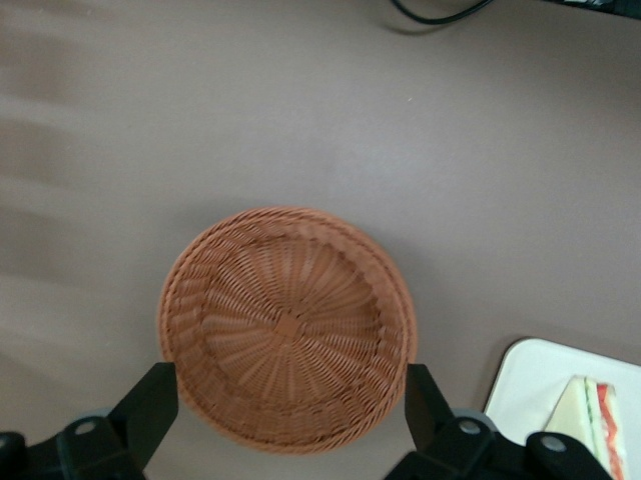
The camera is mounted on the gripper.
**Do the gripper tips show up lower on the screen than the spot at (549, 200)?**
Yes.

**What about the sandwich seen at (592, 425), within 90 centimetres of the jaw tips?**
Yes.

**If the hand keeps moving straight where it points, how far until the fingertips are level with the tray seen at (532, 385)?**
Roughly 29.0 centimetres.

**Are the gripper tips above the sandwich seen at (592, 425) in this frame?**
Yes.

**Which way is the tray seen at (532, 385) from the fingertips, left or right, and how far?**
27.3 centimetres right.

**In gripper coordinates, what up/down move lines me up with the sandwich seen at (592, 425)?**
19.4 centimetres down.

